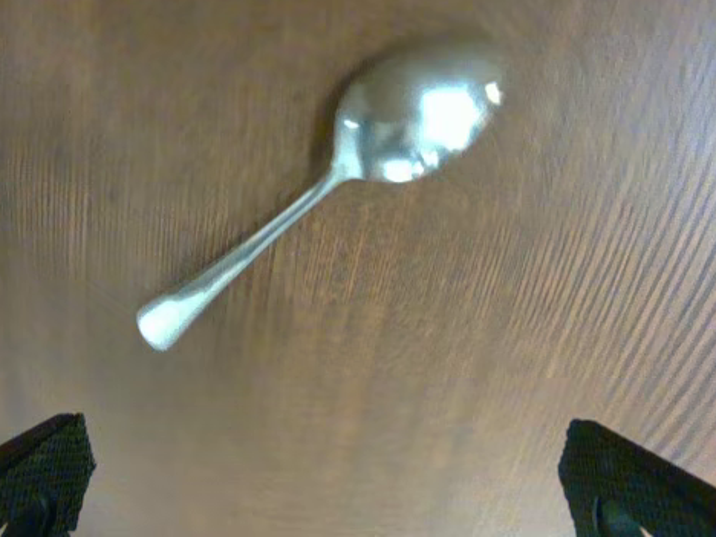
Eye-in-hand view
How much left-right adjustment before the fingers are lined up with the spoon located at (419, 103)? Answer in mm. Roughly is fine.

right by 35

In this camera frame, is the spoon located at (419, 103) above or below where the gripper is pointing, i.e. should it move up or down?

up

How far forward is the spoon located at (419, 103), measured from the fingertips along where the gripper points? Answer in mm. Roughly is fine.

114

